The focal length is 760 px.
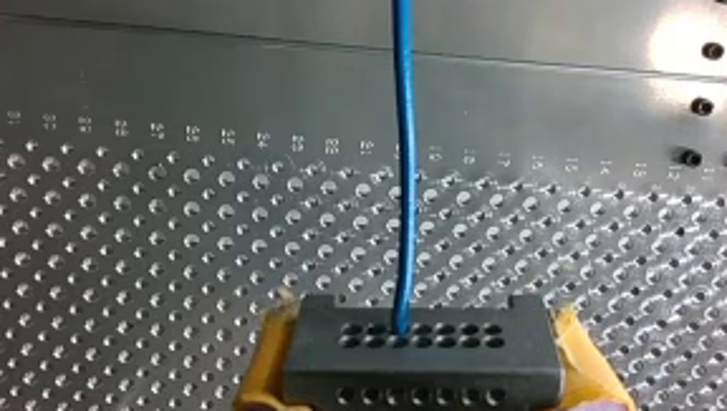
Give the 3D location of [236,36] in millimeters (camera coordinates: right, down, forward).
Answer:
(-70, -93, 427)

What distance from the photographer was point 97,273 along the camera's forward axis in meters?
0.470

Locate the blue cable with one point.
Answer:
(402, 162)

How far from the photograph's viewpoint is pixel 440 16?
1.372ft

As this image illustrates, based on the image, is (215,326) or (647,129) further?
(215,326)

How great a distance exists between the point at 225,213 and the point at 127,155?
64mm

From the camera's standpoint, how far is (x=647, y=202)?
1.446ft

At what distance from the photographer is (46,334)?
486mm

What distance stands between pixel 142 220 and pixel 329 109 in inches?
5.14

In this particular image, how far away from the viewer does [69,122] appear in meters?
0.445

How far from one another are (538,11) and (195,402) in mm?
318

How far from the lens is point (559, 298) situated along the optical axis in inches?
18.16

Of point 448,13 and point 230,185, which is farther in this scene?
point 230,185

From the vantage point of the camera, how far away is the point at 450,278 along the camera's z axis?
0.459 m

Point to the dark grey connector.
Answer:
(437,376)

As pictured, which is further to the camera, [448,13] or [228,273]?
[228,273]

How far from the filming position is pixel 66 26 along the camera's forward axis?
0.431 metres

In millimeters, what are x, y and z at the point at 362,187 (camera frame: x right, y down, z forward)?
(-1, -10, 448)

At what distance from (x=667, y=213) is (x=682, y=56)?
0.091 m
